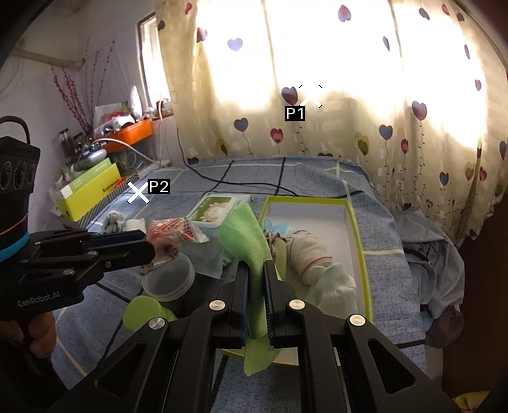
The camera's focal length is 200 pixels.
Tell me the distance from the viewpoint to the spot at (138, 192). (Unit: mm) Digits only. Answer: 549
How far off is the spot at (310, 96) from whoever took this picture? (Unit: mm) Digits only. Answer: 484
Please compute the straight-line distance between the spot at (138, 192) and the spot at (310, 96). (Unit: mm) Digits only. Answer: 609
